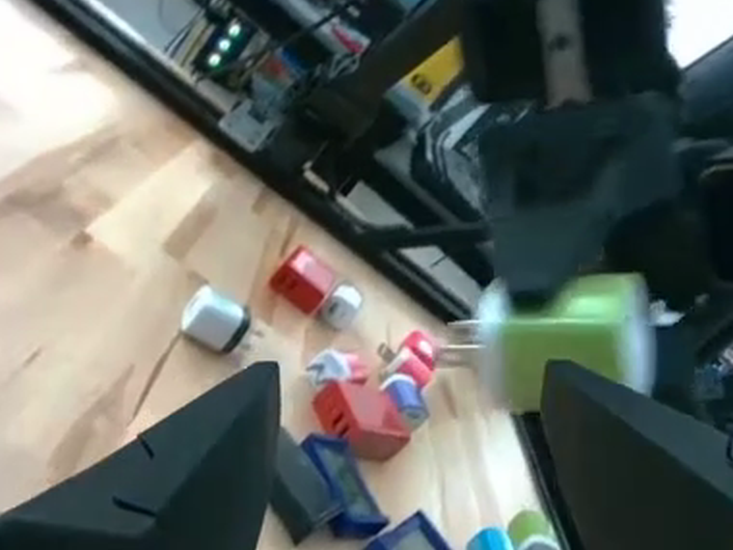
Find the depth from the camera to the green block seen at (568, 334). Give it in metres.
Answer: 0.139 m
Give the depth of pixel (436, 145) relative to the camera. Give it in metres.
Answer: 1.124 m
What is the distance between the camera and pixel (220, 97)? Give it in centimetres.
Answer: 77.8 cm
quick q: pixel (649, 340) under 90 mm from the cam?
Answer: nope
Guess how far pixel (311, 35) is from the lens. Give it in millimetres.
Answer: 979 mm
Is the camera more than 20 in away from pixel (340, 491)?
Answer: nope
